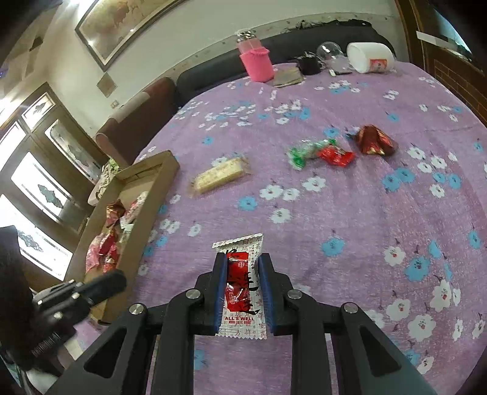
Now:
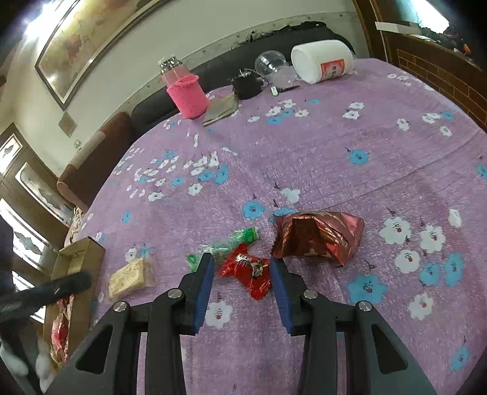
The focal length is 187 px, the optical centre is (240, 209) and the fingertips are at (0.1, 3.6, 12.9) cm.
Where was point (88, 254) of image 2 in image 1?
[166, 163]
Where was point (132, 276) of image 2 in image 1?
[230, 169]
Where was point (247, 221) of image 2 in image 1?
[328, 137]
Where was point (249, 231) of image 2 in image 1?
[332, 140]
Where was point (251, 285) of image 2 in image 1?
[339, 162]
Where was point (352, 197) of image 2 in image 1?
[390, 134]
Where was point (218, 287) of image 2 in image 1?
[312, 169]
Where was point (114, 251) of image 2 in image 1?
[193, 164]
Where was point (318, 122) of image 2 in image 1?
[367, 96]
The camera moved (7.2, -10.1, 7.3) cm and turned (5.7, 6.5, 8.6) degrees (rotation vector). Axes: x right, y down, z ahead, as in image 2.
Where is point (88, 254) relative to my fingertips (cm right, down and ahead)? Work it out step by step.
In image 1: (166, 163)
Lens distortion: too large to triangulate
Estimated depth: about 21.9 cm
Right of the camera: about -24.4 cm
Down from the camera: about 7.1 cm
From the fingertips = (right, down, depth) - fingertips = (-24.4, 7.1, 21.9) - (0.1, 3.6, 12.9) = (-24.5, 3.5, 9.0) cm
Between the fingers? no
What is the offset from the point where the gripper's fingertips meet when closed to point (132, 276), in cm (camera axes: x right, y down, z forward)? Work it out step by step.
In image 1: (230, 169)
Lens distortion: too large to triangulate
Estimated depth: about 17.7 cm
Right of the camera: about -12.2 cm
Down from the camera: about 7.6 cm
From the fingertips = (right, down, depth) - fingertips = (-12.2, 7.6, 17.7) - (0.1, 3.6, 12.9) = (-12.3, 4.0, 4.8) cm
Between the fingers? no
